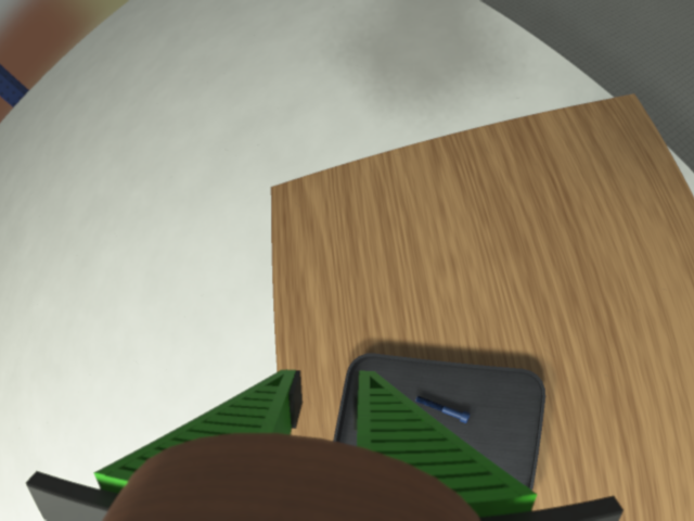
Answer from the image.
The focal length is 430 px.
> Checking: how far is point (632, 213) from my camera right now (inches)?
The estimated depth of point (632, 213) from the camera is 11in.
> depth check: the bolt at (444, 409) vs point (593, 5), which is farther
Depth comparison of the bolt at (444, 409) and point (593, 5): the farther is point (593, 5).
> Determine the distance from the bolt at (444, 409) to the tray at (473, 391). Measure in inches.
The straight-line distance between the bolt at (444, 409) and the tray at (473, 391) is 1in.
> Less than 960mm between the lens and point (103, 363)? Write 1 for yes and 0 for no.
1
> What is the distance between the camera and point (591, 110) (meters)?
The distance from the camera to point (591, 110) is 0.34m.
